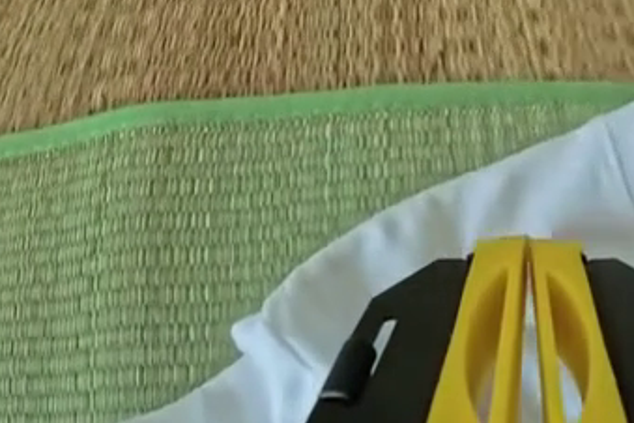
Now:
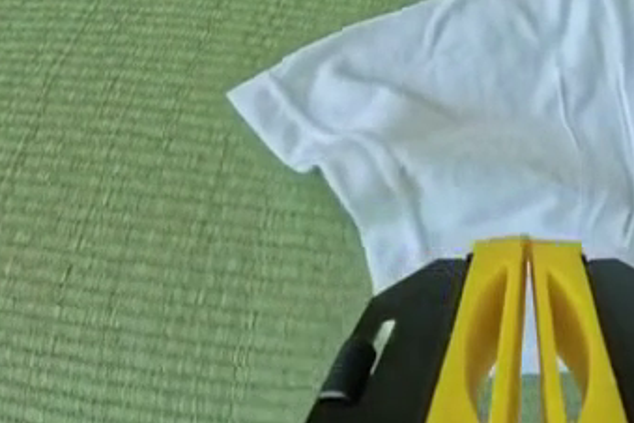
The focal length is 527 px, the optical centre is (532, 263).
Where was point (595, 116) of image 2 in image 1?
out of view
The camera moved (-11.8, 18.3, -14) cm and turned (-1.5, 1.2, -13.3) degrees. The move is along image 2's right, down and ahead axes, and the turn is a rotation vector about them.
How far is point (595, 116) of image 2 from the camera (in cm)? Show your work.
In image 1: out of view, so can't triangulate
Depth ≈ 26.1 cm
